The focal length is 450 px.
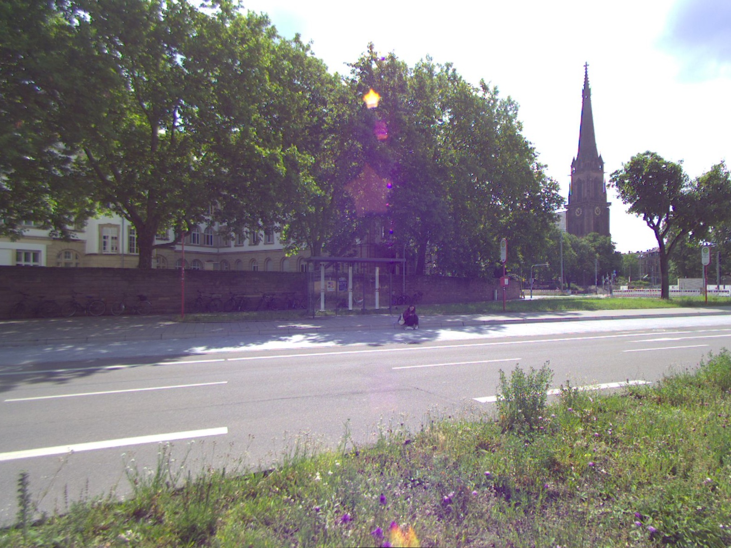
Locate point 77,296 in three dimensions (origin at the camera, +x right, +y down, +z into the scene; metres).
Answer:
(-13.17, 1.01, 21.50)

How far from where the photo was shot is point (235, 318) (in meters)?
18.2

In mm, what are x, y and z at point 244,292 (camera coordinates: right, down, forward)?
(-6930, 1030, 26407)

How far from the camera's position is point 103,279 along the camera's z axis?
2208cm

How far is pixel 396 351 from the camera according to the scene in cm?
1056

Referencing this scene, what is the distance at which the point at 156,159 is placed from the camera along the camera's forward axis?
19.5 m

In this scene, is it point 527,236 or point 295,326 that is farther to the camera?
point 527,236

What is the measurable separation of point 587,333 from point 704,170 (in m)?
24.5

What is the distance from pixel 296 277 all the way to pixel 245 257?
36124mm

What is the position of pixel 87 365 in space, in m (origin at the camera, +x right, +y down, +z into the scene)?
(-5.82, 1.85, 9.81)

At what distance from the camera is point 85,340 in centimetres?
1382

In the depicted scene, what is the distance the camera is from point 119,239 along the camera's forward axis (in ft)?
157

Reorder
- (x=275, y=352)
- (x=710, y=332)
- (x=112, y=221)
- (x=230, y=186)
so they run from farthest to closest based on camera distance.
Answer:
(x=112, y=221) → (x=230, y=186) → (x=710, y=332) → (x=275, y=352)

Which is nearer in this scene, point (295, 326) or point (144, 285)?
point (295, 326)

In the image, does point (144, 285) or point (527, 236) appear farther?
point (527, 236)

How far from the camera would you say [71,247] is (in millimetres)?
47596

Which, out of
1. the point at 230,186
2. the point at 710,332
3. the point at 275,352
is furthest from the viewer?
the point at 230,186

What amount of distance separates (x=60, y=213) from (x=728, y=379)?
93.7 ft

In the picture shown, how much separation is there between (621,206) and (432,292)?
16.5 meters

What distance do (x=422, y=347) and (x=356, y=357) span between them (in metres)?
2.22

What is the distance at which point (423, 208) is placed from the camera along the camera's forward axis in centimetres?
2794

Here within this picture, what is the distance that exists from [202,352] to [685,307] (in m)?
23.9

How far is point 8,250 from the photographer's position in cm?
4327
